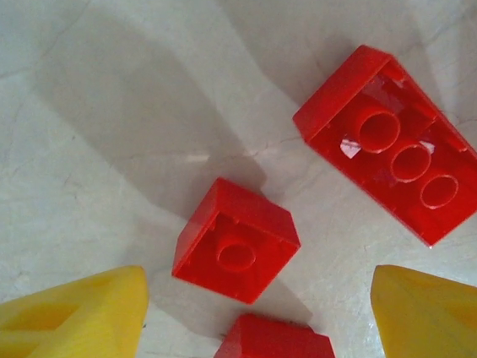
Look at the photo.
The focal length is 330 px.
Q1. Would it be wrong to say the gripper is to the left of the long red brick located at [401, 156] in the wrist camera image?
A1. No.

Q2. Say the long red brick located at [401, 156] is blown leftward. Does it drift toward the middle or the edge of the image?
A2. The middle.

